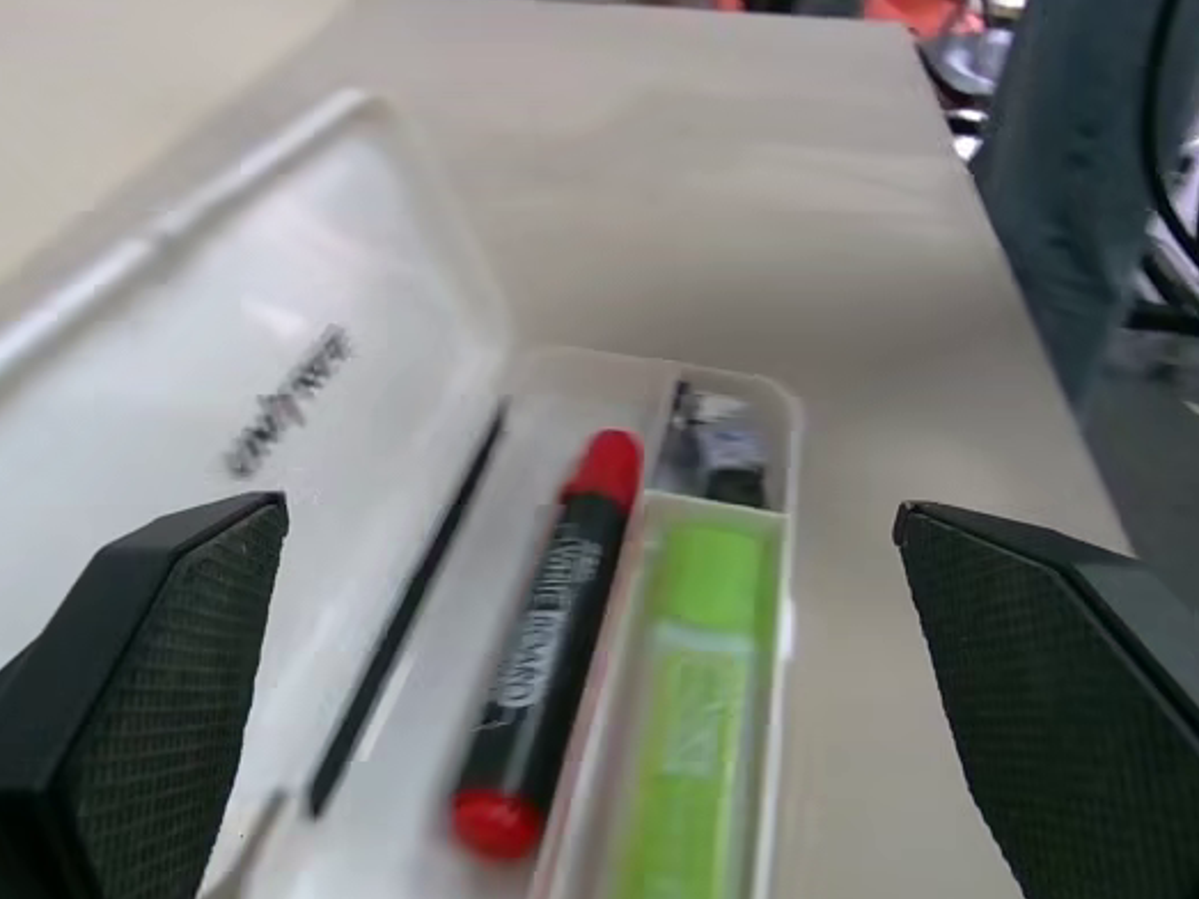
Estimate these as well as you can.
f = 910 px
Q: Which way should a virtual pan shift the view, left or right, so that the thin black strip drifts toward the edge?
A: right
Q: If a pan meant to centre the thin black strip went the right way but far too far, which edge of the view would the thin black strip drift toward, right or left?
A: right
